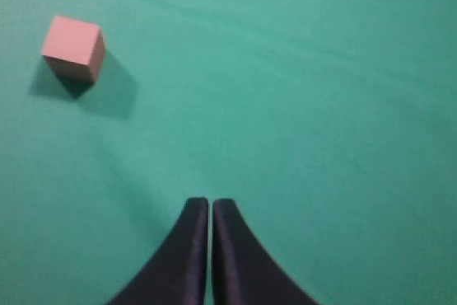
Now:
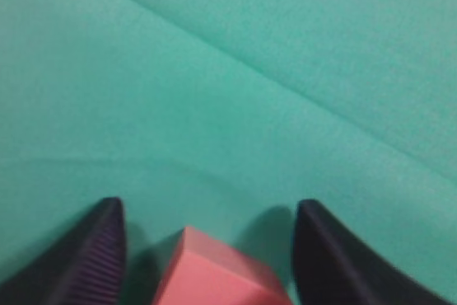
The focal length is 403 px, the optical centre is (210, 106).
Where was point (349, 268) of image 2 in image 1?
on the gripper
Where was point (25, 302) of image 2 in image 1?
on the gripper
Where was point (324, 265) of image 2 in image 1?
on the gripper
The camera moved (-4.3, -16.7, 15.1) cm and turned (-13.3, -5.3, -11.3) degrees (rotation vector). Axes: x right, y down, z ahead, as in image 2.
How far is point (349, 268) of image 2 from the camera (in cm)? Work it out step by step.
Same point in image 1: it moves with the camera, so can't triangulate
Depth: about 8.1 cm
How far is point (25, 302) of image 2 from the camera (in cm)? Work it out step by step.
Same point in image 1: it moves with the camera, so can't triangulate
Depth: about 6.8 cm
